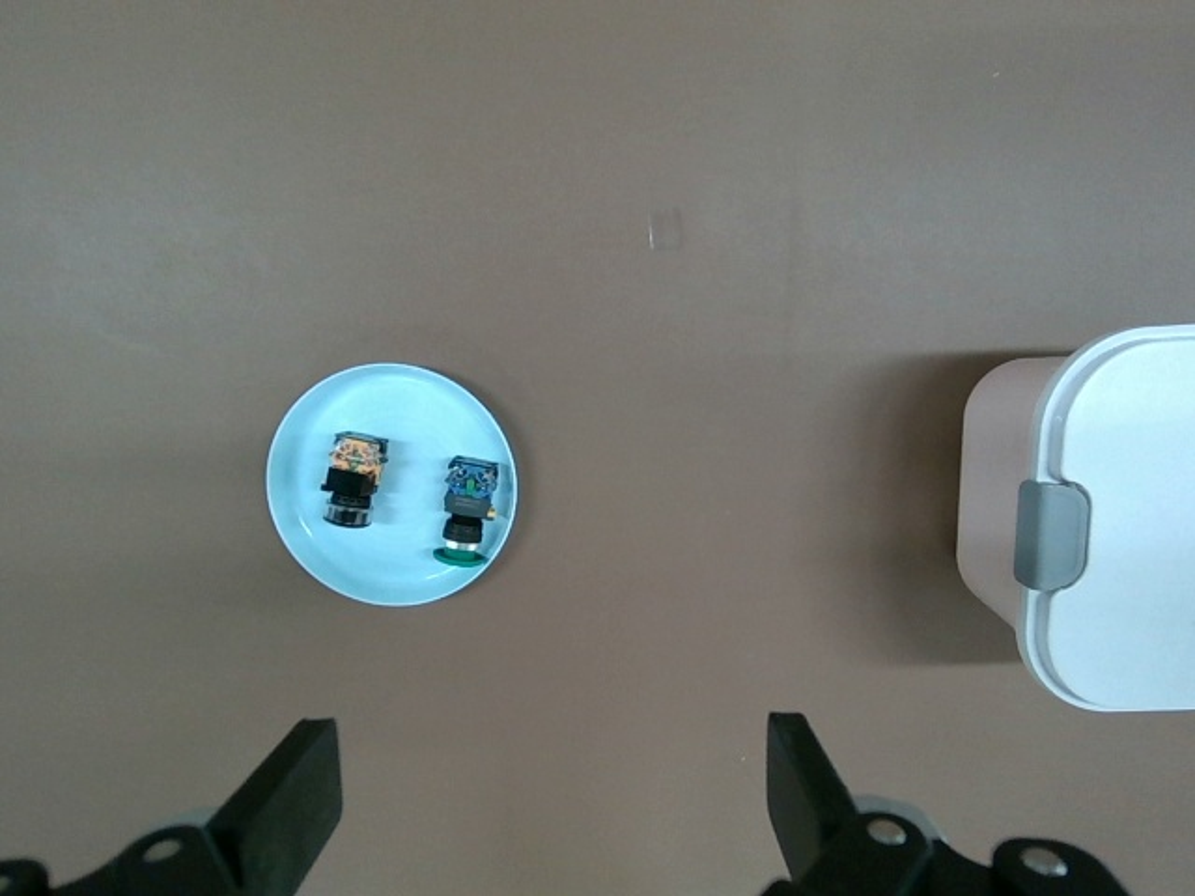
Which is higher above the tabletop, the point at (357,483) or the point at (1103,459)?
the point at (1103,459)
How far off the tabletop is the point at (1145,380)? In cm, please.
approximately 15 centimeters
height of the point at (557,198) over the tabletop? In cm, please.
approximately 0 centimeters
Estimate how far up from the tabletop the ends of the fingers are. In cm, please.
approximately 40 centimeters
